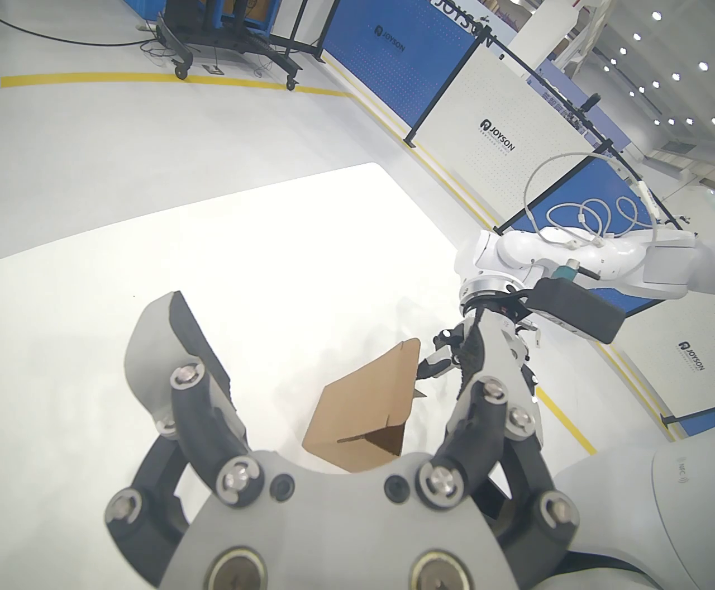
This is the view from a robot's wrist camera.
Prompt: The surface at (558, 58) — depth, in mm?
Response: approximately 3403 mm

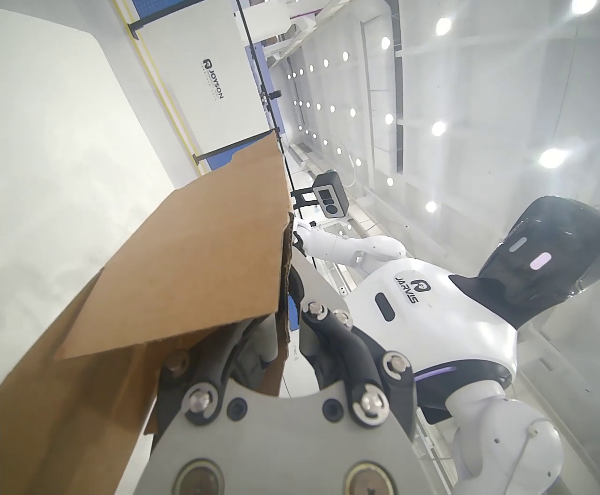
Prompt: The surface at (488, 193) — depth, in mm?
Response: approximately 3936 mm

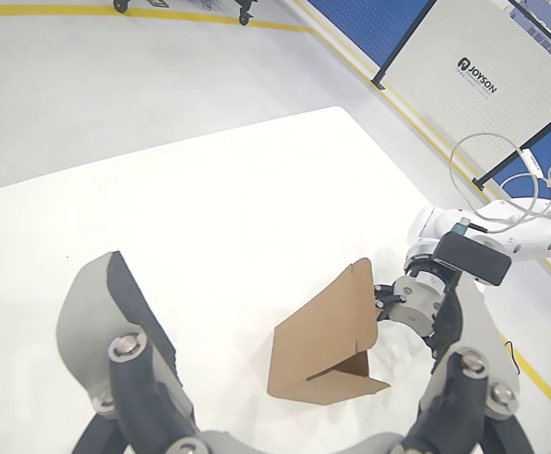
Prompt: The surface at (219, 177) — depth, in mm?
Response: approximately 473 mm

